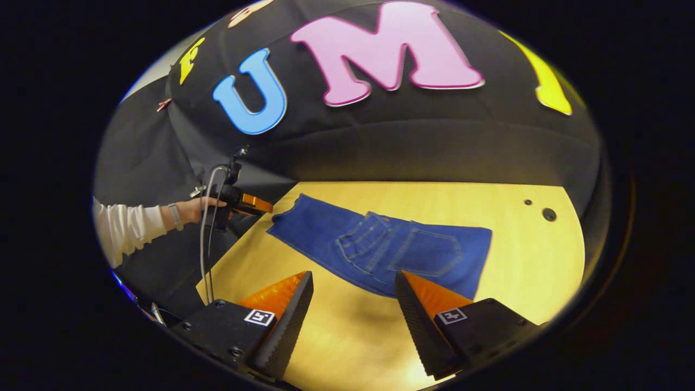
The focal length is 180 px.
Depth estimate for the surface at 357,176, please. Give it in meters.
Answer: 0.579m
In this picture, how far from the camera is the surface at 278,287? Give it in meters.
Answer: 0.110m
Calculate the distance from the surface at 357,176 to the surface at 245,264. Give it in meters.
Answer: 0.510m
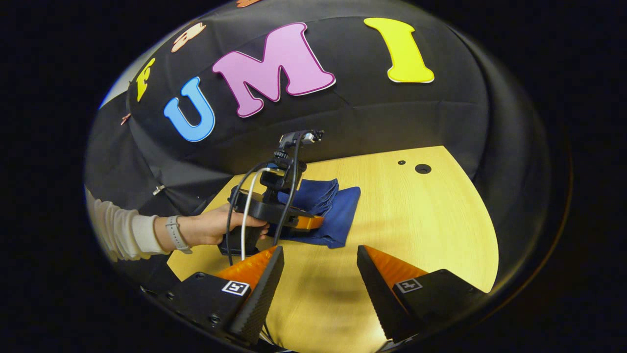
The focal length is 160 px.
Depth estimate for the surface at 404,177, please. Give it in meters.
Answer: 0.398m
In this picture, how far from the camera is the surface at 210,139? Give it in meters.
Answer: 0.589m
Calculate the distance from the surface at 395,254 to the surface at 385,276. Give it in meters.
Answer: 0.213m
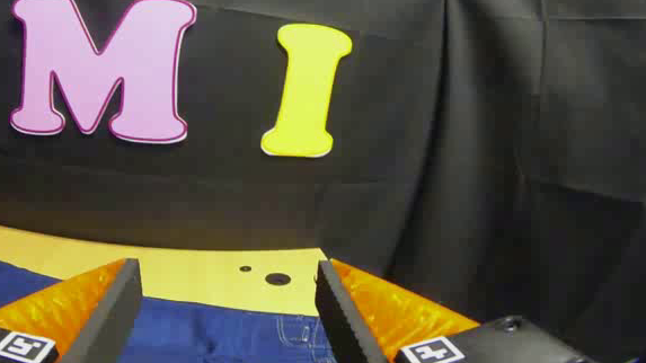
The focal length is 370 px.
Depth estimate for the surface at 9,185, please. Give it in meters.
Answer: 0.549m
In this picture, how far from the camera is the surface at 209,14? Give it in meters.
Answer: 0.557m
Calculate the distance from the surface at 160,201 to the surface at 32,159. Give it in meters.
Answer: 0.289m
